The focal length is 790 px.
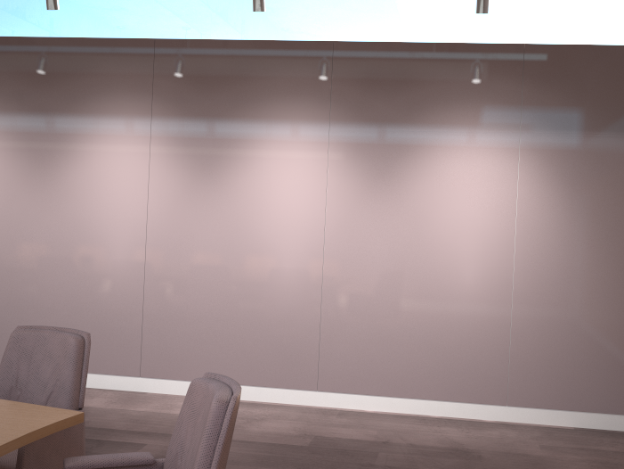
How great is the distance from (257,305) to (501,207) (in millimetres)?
2181

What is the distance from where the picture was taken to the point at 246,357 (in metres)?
6.71

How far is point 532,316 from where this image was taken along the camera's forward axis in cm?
626

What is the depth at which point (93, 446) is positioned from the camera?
5294 mm

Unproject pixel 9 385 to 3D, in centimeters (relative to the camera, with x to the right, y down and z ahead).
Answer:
(-150, 75, 400)

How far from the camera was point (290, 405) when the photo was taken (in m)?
6.62

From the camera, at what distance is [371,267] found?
6.50 meters

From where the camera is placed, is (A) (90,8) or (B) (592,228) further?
(A) (90,8)

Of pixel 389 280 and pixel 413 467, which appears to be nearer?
pixel 413 467

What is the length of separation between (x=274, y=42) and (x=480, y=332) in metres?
2.94

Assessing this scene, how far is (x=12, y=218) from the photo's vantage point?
7105mm

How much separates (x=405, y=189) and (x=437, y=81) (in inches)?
36.0

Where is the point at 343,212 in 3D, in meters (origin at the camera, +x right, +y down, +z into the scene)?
(0.26, -0.18, 6.54)

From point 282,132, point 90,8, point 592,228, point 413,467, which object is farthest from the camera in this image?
point 90,8

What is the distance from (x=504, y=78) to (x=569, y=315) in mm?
1959

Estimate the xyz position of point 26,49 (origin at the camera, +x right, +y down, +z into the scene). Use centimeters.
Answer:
(-251, -163, 706)

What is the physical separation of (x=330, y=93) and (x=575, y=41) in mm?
2091

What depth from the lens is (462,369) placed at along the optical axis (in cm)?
637

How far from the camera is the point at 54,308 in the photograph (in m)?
7.04

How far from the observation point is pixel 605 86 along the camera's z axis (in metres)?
6.13

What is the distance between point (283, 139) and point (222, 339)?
177 centimetres

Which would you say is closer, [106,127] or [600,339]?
[600,339]

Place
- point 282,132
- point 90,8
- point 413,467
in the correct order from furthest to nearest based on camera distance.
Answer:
point 90,8, point 282,132, point 413,467
